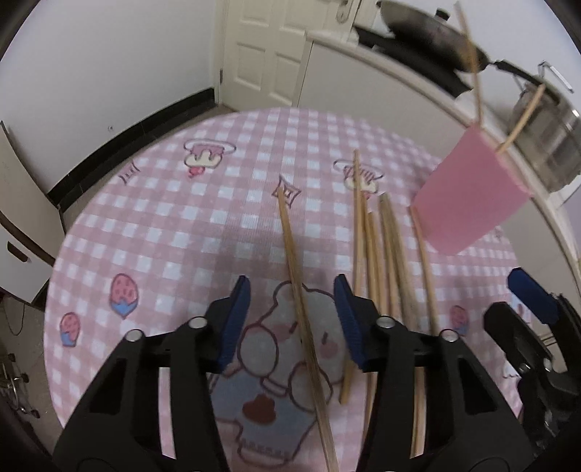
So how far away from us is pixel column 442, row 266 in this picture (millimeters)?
176
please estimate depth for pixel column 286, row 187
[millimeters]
190
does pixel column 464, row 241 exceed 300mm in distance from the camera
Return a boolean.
False
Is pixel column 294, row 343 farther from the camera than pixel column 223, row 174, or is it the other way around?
pixel column 223, row 174
